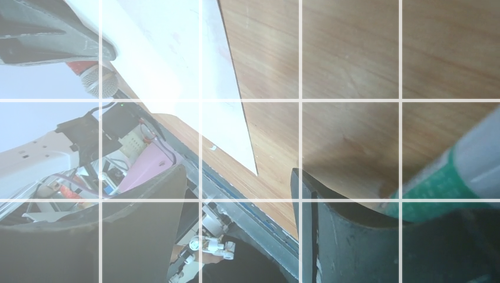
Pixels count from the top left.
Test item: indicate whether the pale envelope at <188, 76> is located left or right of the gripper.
left
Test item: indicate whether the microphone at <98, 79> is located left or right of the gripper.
left
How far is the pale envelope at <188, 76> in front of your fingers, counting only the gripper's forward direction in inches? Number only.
2.4
